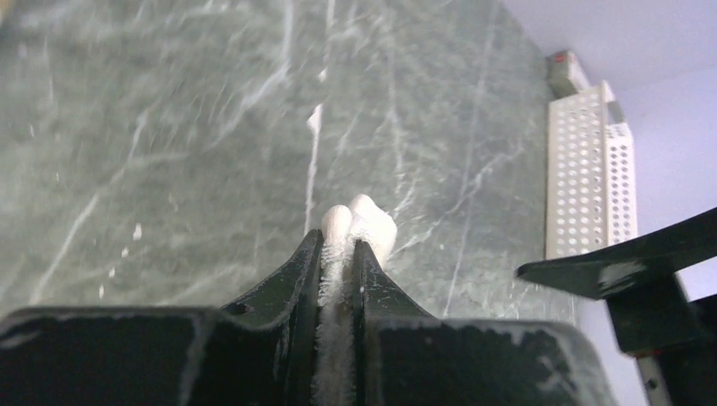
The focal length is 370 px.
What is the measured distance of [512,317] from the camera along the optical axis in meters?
0.450

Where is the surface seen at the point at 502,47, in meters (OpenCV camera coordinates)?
(0.198, -0.215, 0.495)

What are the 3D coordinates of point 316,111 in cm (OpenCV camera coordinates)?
(-2.9, -6.8, 26.3)

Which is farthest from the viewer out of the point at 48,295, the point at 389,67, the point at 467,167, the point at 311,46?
the point at 467,167

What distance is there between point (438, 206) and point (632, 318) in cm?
17.4

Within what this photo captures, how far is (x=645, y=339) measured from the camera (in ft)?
0.757

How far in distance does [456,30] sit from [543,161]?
266 millimetres

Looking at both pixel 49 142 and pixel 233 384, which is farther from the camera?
pixel 49 142

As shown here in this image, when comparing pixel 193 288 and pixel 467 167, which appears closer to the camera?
pixel 193 288

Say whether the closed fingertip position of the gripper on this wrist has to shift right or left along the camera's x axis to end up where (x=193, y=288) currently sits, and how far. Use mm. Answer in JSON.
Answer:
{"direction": "left", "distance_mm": 82}

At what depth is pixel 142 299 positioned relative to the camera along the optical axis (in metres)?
0.177

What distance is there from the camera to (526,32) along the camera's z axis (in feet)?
1.843

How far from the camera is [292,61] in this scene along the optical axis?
0.252 m

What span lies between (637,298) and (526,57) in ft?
1.411

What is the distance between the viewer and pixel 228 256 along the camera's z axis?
20.9 cm

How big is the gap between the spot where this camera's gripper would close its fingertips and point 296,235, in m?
0.099

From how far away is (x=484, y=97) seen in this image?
1.464 ft

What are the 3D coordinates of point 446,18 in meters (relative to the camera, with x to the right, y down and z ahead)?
(0.097, -0.205, 0.398)

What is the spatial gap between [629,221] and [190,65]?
0.724m

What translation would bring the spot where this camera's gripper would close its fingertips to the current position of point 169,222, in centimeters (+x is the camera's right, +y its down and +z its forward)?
(-9.2, -0.8, 4.0)

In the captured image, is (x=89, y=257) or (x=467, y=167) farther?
(x=467, y=167)

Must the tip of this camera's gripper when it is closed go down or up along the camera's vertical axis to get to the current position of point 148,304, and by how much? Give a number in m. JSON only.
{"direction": "down", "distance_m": 0.032}

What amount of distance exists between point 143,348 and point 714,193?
805 mm

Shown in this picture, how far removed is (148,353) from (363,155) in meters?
0.266

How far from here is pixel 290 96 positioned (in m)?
0.248

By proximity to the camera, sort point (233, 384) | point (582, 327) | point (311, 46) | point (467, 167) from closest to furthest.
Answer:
point (233, 384)
point (311, 46)
point (467, 167)
point (582, 327)

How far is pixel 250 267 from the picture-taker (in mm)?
218
